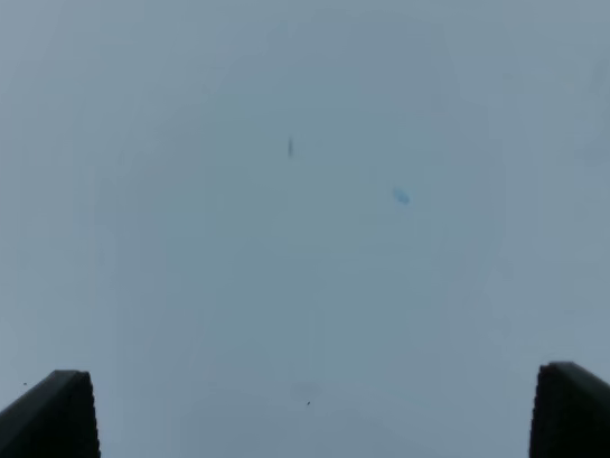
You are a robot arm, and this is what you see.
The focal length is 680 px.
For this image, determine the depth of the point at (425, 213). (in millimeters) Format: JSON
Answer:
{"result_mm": 406}
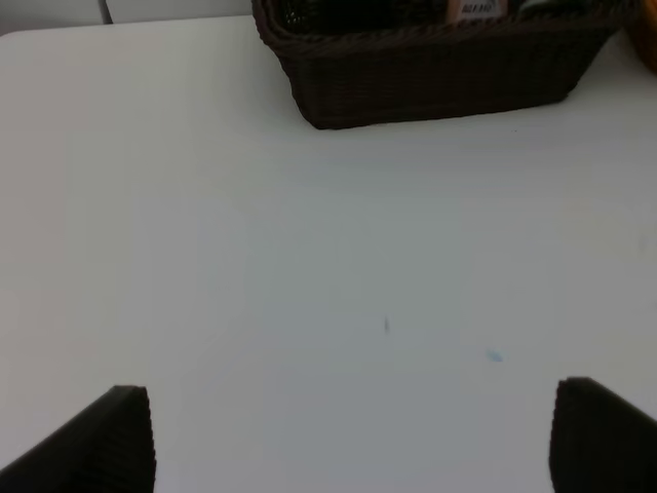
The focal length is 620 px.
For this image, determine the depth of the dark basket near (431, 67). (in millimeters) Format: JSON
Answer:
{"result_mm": 486}
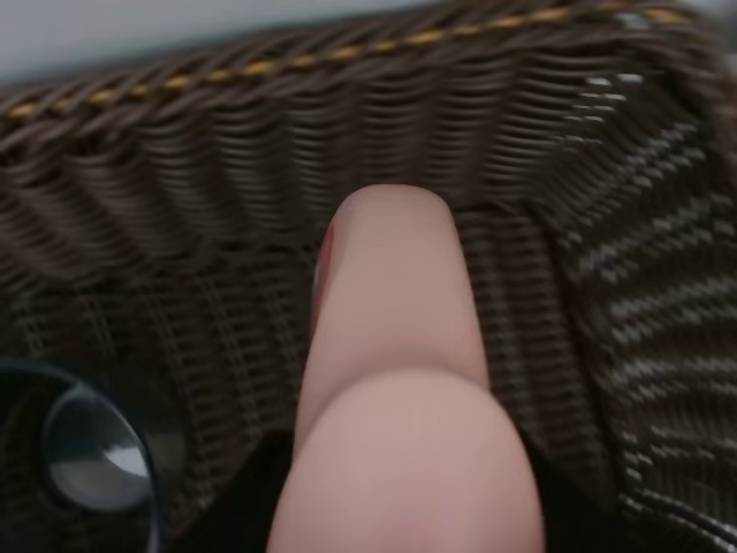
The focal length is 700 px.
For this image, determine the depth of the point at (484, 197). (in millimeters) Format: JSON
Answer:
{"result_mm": 285}
